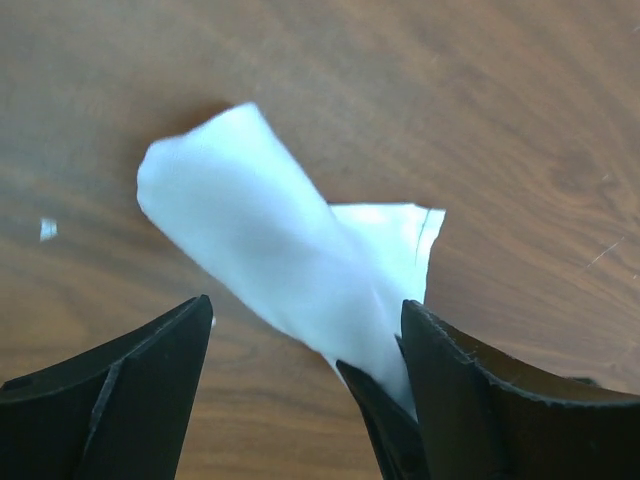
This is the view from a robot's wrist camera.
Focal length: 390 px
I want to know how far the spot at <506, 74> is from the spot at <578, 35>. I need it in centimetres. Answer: About 5.4 cm.
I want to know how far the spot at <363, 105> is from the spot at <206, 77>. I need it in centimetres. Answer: About 7.6 cm.
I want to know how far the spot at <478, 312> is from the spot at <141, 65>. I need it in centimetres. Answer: About 25.4 cm.
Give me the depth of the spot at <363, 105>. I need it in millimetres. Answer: It's 195 mm away.
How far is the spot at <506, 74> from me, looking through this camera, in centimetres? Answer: Roughly 21.8 cm from the viewpoint.
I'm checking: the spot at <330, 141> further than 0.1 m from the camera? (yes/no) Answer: yes
